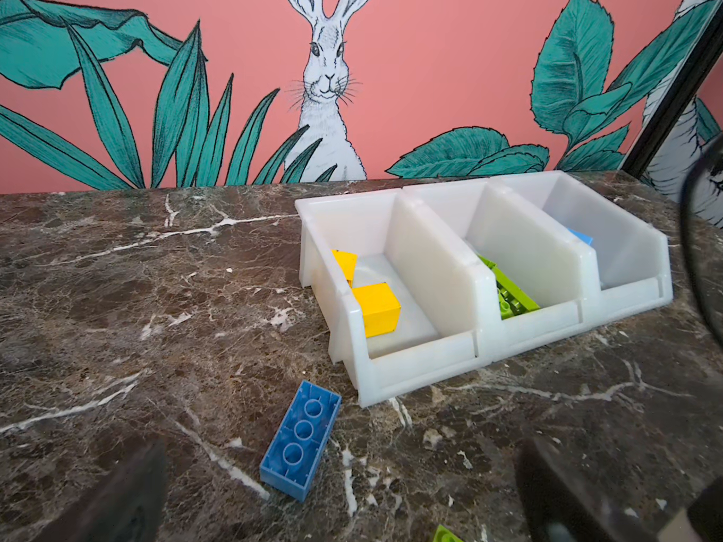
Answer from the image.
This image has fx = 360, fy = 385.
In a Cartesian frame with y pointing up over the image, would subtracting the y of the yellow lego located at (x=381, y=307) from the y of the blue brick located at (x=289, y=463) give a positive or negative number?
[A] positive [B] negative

[B]

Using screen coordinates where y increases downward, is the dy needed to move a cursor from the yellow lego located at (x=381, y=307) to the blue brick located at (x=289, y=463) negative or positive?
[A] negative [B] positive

[B]

